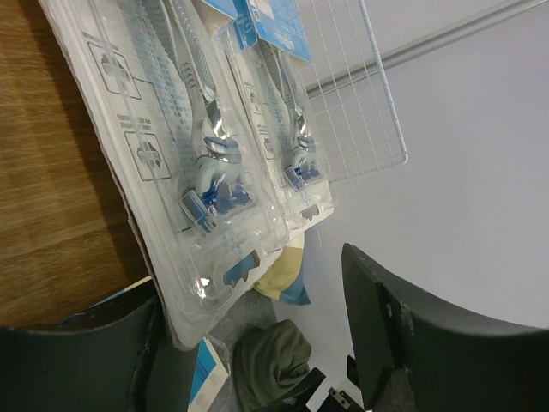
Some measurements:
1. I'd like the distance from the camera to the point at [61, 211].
9.0cm, roughly.
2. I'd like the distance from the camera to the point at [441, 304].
8.0cm, roughly.
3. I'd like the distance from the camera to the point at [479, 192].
72.6cm, roughly.
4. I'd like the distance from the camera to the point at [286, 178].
21.2cm, roughly.
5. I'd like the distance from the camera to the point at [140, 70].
11.5cm, roughly.
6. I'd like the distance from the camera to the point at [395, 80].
76.3cm, roughly.
